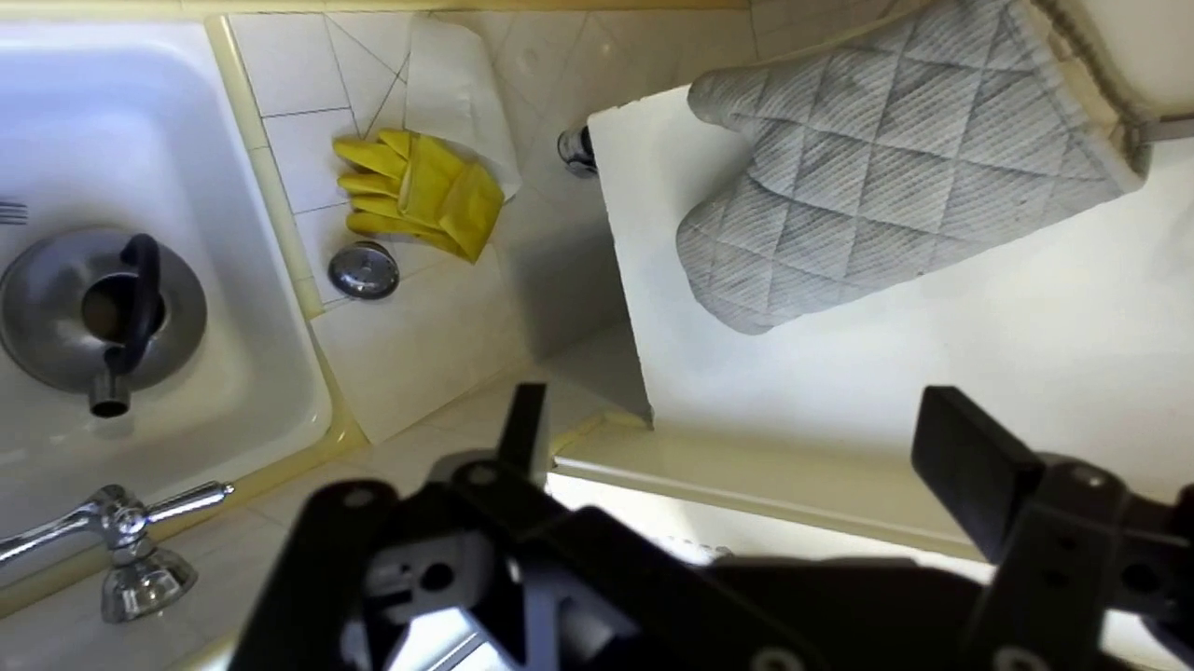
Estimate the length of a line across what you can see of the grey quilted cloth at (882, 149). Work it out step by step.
Actual size ≈ 26.7 cm
Edges: (682, 222), (1063, 85)
Apparent size = √((1063 - 682)² + (222 - 85)²) = 405 px
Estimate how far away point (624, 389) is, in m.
0.844
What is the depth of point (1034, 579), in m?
0.084
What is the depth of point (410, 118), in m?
0.865
